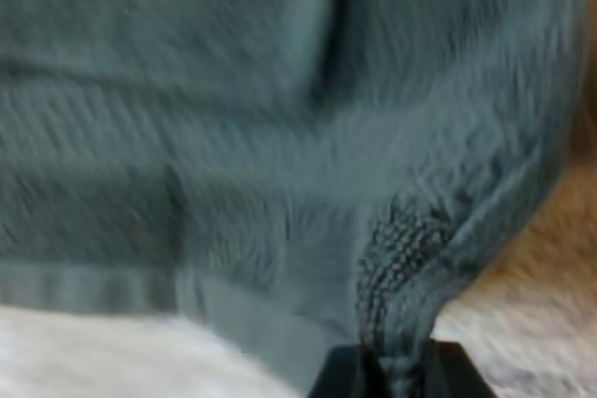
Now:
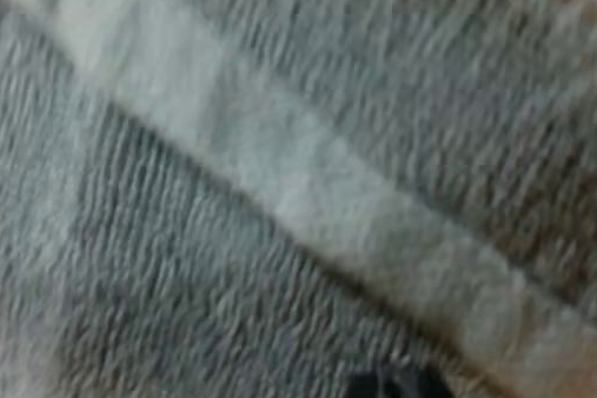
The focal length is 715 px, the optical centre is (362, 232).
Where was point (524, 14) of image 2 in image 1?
out of view
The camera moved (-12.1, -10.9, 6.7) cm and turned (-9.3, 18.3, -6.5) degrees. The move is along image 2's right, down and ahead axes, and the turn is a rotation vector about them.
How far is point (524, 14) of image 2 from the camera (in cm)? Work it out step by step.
Match in image 1: out of view, so can't triangulate
Depth ≈ 10.1 cm
